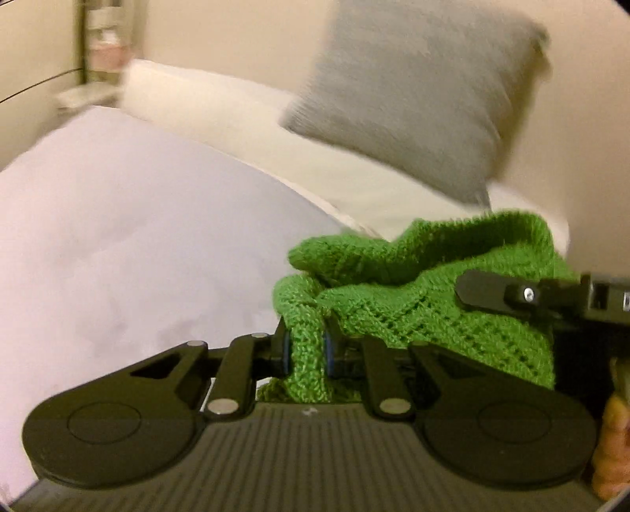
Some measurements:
The spot at (156, 67) and the white bed near (118, 252) differ in depth, and the closer of them is the white bed near (118, 252).
The grey cushion near (414, 91) lies at a distance from the white bed near (118, 252) of about fifty-four centimetres.
By my estimate, the small shelf near (90, 95) is one hundred one centimetres from the camera.
